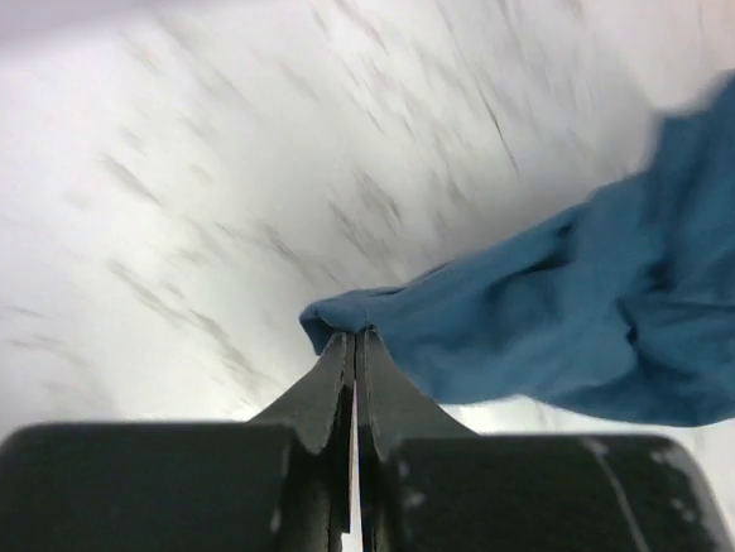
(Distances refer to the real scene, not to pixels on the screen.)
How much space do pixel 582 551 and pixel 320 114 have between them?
493 millimetres

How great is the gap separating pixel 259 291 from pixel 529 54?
1.242 ft

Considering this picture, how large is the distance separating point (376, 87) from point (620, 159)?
267mm

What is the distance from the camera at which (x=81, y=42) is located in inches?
18.35

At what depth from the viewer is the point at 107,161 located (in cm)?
45.1

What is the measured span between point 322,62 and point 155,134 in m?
0.178

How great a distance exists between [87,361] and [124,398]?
1.77 inches

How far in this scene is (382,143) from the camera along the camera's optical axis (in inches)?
19.25

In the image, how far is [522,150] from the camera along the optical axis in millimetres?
508

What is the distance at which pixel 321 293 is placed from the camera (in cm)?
45.6

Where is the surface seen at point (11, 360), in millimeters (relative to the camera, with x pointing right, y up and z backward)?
(-302, -72, -412)

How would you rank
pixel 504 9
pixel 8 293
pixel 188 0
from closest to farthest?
pixel 8 293 → pixel 188 0 → pixel 504 9

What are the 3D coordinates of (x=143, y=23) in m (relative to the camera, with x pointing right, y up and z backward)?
(-0.220, 0.248, -0.477)

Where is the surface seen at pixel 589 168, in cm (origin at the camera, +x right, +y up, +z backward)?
(23.0, 11.2, -51.4)

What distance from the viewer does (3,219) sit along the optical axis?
430 millimetres

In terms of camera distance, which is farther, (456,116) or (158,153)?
(456,116)

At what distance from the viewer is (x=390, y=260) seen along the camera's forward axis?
470 mm

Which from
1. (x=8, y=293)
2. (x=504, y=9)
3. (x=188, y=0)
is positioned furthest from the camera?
(x=504, y=9)

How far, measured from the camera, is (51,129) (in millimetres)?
448

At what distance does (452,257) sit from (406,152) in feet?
0.374

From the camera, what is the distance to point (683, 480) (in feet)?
0.104

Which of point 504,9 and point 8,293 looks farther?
point 504,9
